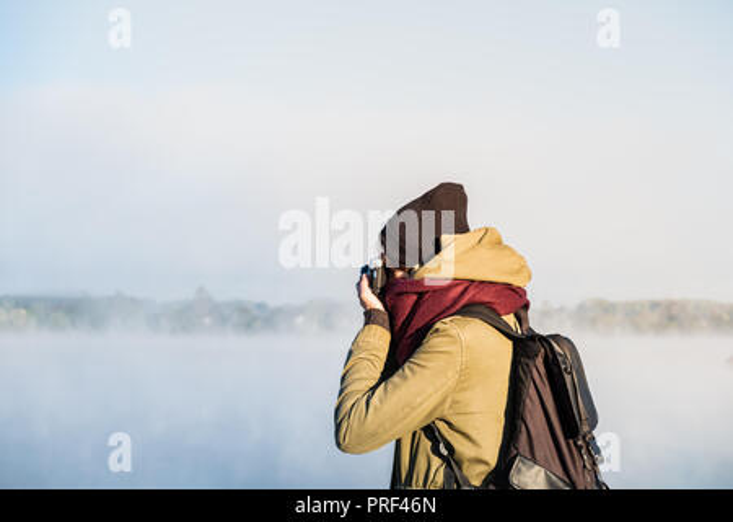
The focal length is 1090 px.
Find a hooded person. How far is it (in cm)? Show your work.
Location: (432, 343)
Edges: (412, 486), (458, 186)
Size in the image = √((458 − 412)² + (486 − 186)²) = 304 px
Real size ≈ 68.7 cm
Depth = focal length × real size / size in the image = 1090 × 68.7 / 304 = 246.3 cm
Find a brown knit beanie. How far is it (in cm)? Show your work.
Location: (424, 225)
Edges: (386, 258), (465, 191)
Size in the image = √((465 − 386)² + (258 − 191)²) = 104 px
Real size ≈ 24.0 cm
Depth = focal length × real size / size in the image = 1090 × 24.0 / 104 = 251.5 cm
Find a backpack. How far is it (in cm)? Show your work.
Location: (536, 416)
Edges: (525, 309), (539, 488)
Size in the image = √((539 − 525)² + (488 − 309)²) = 180 px
Real size ≈ 40.4 cm
Depth = focal length × real size / size in the image = 1090 × 40.4 / 180 = 244.6 cm
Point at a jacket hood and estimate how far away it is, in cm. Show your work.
Location: (476, 260)
Edges: (419, 266), (526, 263)
Size in the image = √((526 − 419)² + (266 − 263)²) = 107 px
Real size ≈ 24.6 cm
Depth = focal length × real size / size in the image = 1090 × 24.6 / 107 = 250.6 cm
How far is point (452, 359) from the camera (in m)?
2.370
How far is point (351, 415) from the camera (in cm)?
236.6
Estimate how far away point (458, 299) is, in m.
2.465
